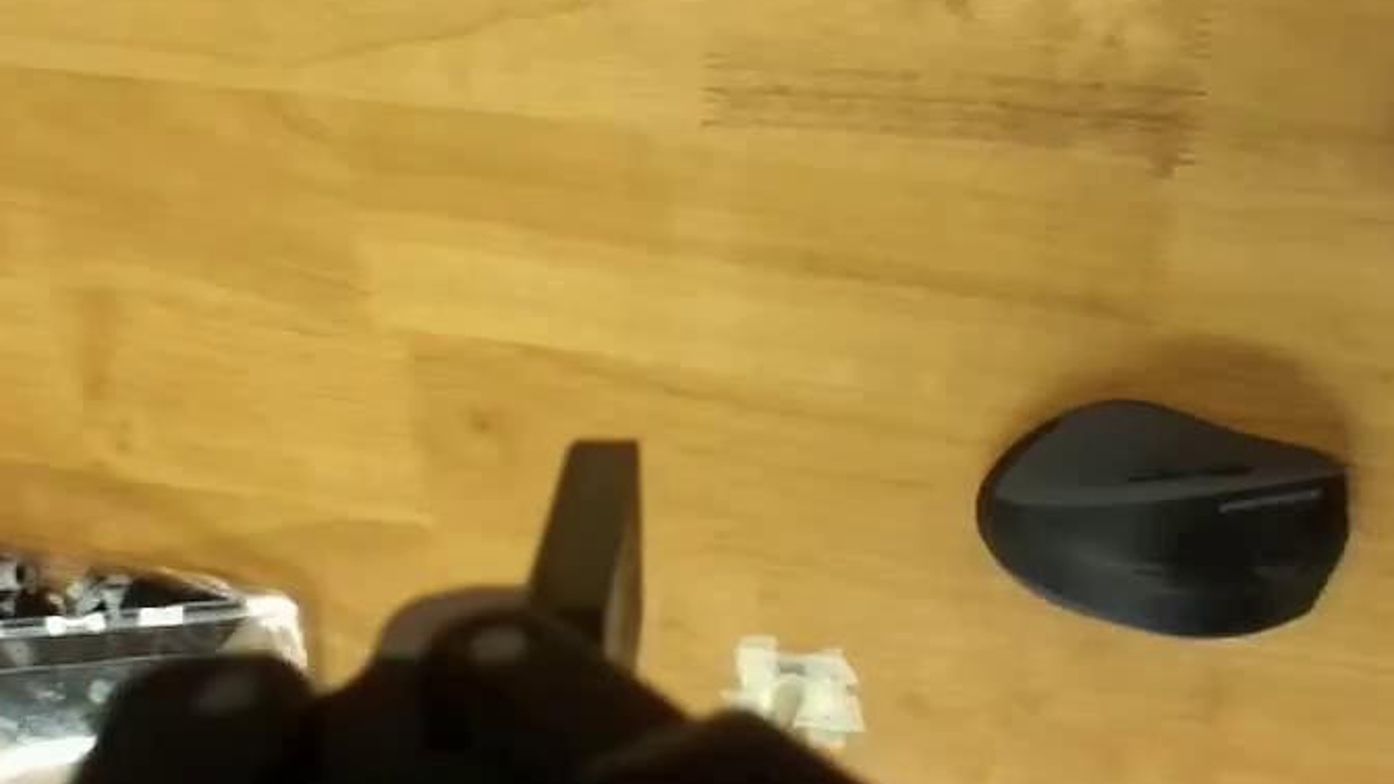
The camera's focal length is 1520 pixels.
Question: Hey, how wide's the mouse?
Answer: It's about 2.5 inches across.

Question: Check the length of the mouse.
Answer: It measures roughly 4.0 inches.

